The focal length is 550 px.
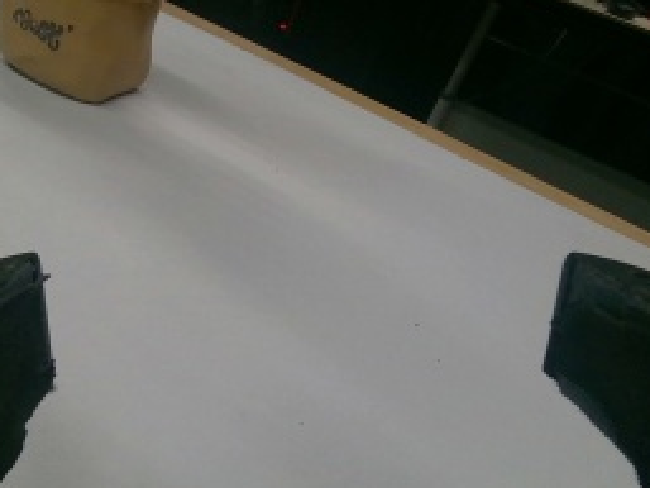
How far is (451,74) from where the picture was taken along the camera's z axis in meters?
1.631

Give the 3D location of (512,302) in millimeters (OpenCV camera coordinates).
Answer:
(88, 28, 278)

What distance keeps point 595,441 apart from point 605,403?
0.506 ft

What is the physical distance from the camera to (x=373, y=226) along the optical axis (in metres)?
0.288

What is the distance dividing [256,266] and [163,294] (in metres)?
0.045

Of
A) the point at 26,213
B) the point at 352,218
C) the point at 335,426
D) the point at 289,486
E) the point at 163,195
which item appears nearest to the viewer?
the point at 289,486

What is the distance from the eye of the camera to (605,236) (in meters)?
0.391

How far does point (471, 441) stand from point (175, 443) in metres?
0.101

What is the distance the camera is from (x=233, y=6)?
1.641 meters

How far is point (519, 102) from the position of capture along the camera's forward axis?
5.349 ft

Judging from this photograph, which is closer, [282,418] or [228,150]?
[282,418]

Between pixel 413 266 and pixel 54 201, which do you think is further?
pixel 413 266

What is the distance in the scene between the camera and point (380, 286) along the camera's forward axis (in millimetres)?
247

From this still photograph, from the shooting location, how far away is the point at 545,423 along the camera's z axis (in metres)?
0.215

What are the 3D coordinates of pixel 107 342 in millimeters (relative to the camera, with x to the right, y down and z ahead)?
(-69, 31, 167)

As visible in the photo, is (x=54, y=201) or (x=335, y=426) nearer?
(x=335, y=426)

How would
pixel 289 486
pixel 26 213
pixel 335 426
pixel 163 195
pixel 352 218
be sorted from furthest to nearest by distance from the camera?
pixel 352 218 → pixel 163 195 → pixel 26 213 → pixel 335 426 → pixel 289 486

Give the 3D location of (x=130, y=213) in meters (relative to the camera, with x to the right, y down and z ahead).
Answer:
(-0.082, -0.013, 0.224)

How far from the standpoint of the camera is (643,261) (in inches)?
15.04

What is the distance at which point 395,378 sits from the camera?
20.4 centimetres

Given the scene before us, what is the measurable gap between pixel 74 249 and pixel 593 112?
164.1cm

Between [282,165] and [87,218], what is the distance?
0.126 meters

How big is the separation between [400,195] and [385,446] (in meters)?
0.180
